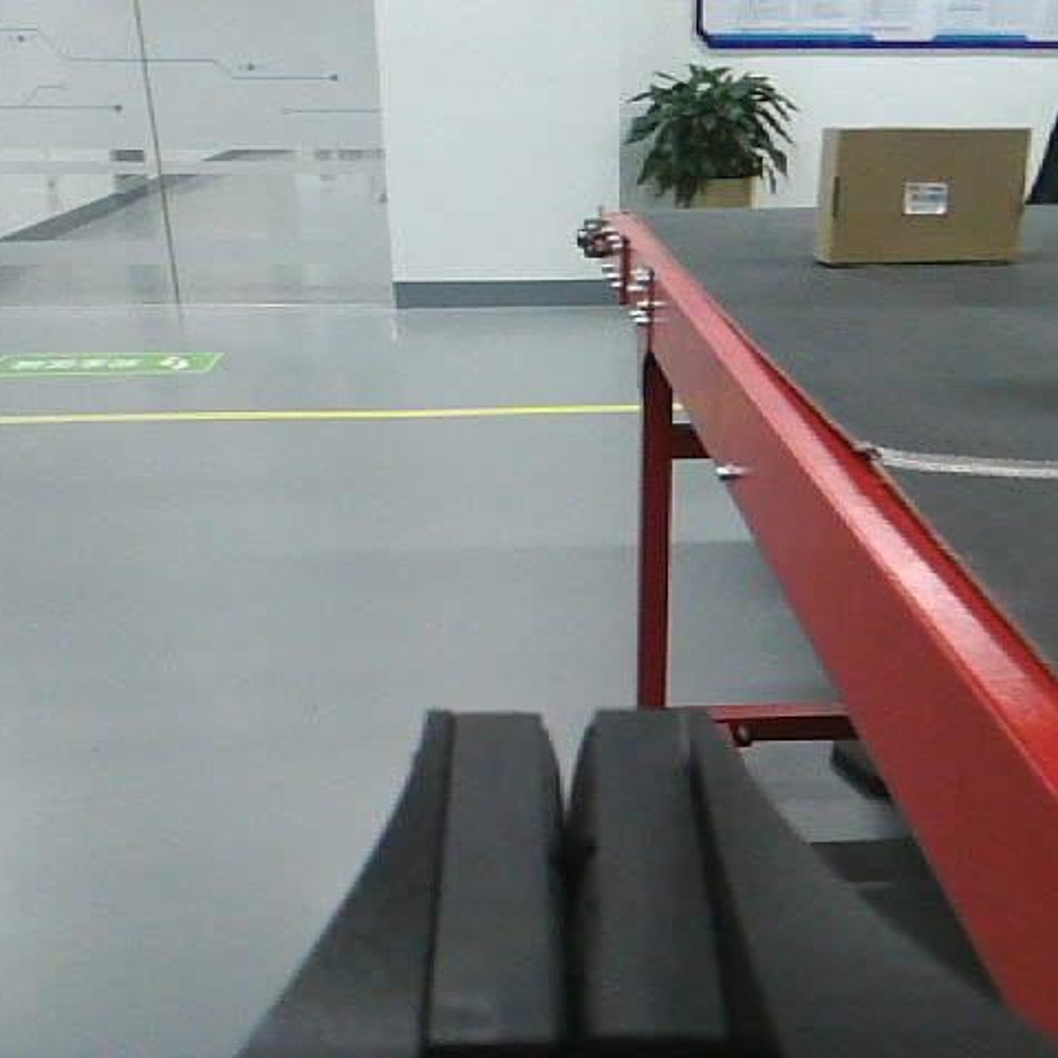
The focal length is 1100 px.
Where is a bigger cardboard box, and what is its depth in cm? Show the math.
Location: (911, 197)
Edge pixels: (821, 196), (1023, 196)
Apparent size = 1023 - 821 = 202 px
Actual size ≈ 23.4 cm
Depth = focal length × actual size / apparent size = 1100 × 23.4 / 202 = 127.4 cm
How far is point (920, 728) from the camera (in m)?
0.498
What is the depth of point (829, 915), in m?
0.088
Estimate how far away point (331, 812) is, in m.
1.583
